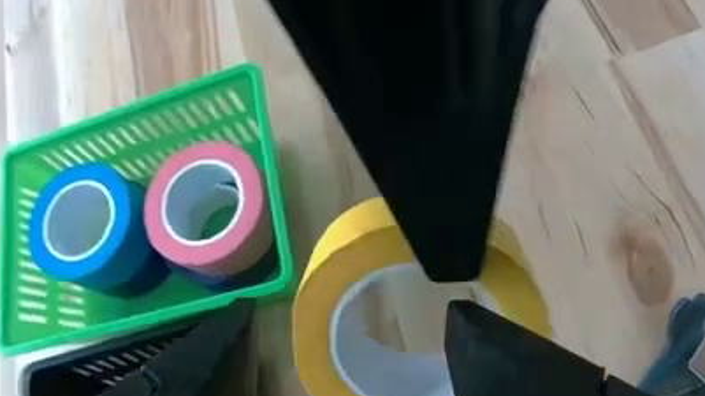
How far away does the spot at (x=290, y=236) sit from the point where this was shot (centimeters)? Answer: 29.8 centimeters.
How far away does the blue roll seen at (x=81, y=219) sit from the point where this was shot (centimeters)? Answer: 27.5 centimeters.
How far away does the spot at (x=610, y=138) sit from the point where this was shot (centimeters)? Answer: 27.8 centimeters.
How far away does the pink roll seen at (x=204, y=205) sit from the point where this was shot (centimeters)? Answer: 29.3 centimeters.
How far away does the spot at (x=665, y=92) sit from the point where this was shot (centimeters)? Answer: 28.0 centimeters.
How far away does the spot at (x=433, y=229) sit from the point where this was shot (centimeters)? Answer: 11.9 centimeters.
